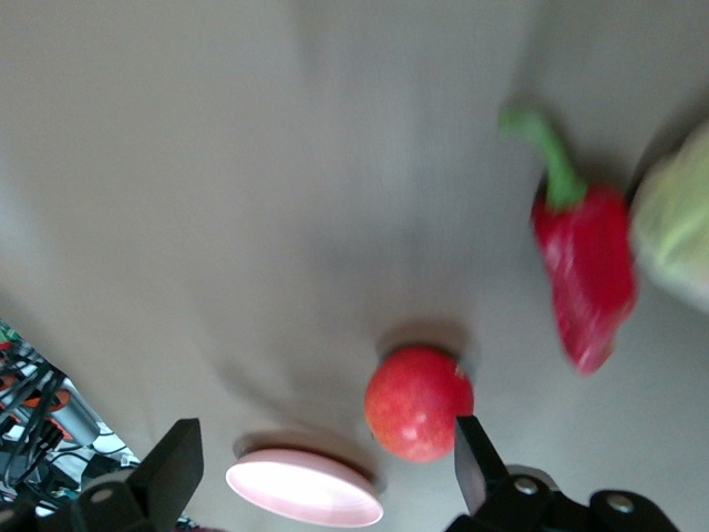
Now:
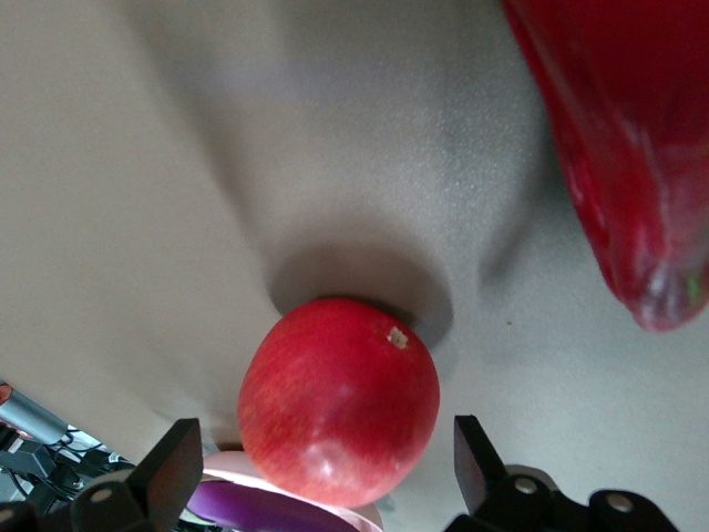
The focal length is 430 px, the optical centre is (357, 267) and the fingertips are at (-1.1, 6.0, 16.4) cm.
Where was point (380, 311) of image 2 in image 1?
[446, 352]
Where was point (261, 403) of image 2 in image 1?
[395, 403]
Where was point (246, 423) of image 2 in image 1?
[380, 413]
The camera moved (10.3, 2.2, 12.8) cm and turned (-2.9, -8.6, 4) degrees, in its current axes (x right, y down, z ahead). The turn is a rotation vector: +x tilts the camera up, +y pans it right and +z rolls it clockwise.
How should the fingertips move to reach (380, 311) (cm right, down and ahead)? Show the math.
Same point in image 1: (446, 352)
Lens distortion: small
Without the rotation = (446, 352) rotated by (2.9, 8.6, -4) degrees = (520, 324)
Shift in x = 520 − 380 = 140 px
Pixels from centre = 520 − 357 = 163 px
Depth = (focal length × move right − pixels from centre × move ahead) / shift = (430 × 10.3 − 163 × 12.8) / 140 = (4429 − 2086.4) / 140 = 2342.6 / 140 = 16.7 cm
Right of the camera = (x − centre x) × depth / focal length = (380 − 357) × 16.7 / 430 = 0.9 cm
Down from the camera = (y − centre y) × depth / focal length = (311 − 267) × 16.7 / 430 = 1.7 cm
Offset = (right, down, depth) − fingertips = (0.9, 1.7, 16.7) − (-1.1, 6.0, 16.4) = (2.0, -4.3, 0.3) cm
Between the fingers? no
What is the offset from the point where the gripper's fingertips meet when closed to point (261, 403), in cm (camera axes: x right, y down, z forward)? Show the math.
Same point in image 1: (395, 403)
Lens distortion: small
Without the rotation = (395, 403) rotated by (2.9, 8.6, -4) degrees = (469, 377)
Shift in x = 469 − 261 = 208 px
Pixels from centre = 469 − 357 = 112 px
Depth = (focal length × move right − pixels from centre × move ahead) / shift = (430 × 10.3 − 112 × 12.8) / 208 = (4429 − 1433.6) / 208 = 2995.4 / 208 = 14.4 cm
Right of the camera = (x − centre x) × depth / focal length = (261 − 357) × 14.4 / 430 = -3.2 cm
Down from the camera = (y − centre y) × depth / focal length = (403 − 267) × 14.4 / 430 = 4.6 cm
Offset = (right, down, depth) − fingertips = (-3.2, 4.6, 14.4) − (-1.1, 6.0, 16.4) = (-2.1, -1.4, -2.0) cm
Between the fingers? maybe
